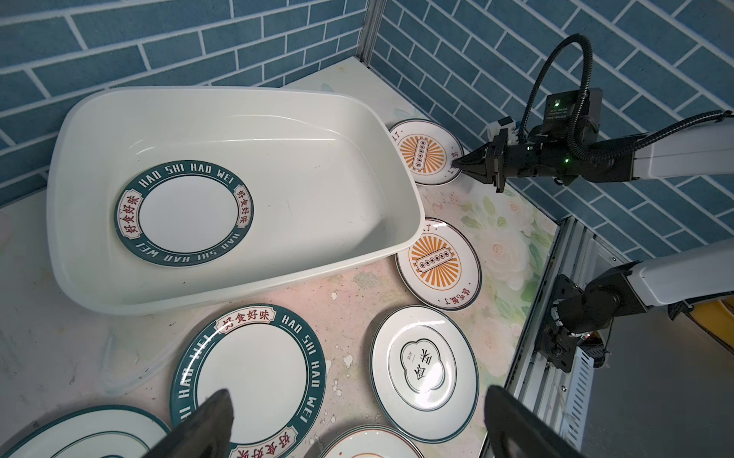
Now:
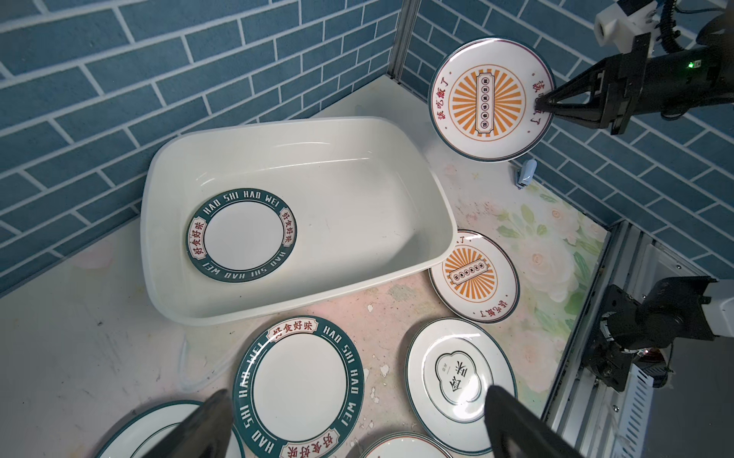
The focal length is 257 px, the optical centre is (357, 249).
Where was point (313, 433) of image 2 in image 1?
[267, 433]
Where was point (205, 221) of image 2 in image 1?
[141, 195]
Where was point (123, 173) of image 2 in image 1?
[27, 128]
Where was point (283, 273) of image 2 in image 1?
[235, 257]
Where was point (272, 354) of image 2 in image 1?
[221, 347]
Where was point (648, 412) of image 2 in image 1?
[590, 390]
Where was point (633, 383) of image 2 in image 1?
[578, 364]
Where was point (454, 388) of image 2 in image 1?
[419, 376]
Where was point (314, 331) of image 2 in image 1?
[271, 321]
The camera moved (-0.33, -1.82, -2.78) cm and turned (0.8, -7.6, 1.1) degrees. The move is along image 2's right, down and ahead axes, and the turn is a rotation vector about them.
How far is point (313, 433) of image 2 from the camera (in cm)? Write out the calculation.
In image 1: (267, 433)
Lens distortion: small, but non-square pixels can throw off triangulation
Estimated depth ≈ 35.1 cm
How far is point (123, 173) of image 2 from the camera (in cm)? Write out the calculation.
In image 1: (27, 128)
Lens distortion: small
With the camera's turn undone = (27, 128) rotated by (-0.8, 7.6, -1.1) degrees = (104, 154)
Parallax in x = 104 - 123 = -19 px
Pixels from centre = 104 - 357 = -253 px
Depth = (focal length * move right - pixels from centre * move ahead) / parallax = (257 * (-0.33) - (-253) * (-2.78)) / (-19) = (-84.81 - 703.34) / (-19) = -788.15 / (-19) = 41.5 cm
